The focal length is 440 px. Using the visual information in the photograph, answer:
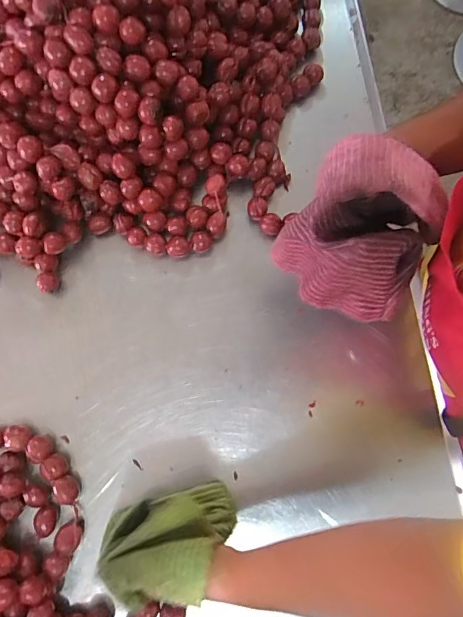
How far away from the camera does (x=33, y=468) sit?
66.0cm

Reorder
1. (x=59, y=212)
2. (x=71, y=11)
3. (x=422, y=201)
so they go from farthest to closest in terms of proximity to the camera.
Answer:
1. (x=59, y=212)
2. (x=71, y=11)
3. (x=422, y=201)

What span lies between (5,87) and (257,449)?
2.178 ft

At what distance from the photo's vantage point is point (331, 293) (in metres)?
0.473

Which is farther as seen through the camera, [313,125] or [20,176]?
[313,125]

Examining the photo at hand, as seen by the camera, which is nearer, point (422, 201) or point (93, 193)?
point (422, 201)

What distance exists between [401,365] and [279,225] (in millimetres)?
298

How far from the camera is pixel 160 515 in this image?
54.0cm

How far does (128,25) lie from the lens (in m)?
0.612

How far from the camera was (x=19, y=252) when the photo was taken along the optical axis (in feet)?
2.211

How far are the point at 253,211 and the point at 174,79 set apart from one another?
228 mm

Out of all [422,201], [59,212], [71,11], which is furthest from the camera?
[59,212]

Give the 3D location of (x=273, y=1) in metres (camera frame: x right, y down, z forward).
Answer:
(0.073, -0.543, 0.774)

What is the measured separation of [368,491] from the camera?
2.300ft

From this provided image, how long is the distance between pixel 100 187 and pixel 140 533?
492 millimetres

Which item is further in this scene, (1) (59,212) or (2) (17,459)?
(1) (59,212)

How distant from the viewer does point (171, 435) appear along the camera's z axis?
680mm

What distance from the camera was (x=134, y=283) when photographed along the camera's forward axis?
71.7 cm

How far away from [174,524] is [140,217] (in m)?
0.459

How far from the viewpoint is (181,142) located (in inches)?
26.56

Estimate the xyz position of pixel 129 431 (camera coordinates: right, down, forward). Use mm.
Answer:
(-159, 191, 684)

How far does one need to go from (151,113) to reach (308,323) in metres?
0.398

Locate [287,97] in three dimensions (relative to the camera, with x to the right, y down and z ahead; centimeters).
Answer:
(9.7, -36.8, 76.3)
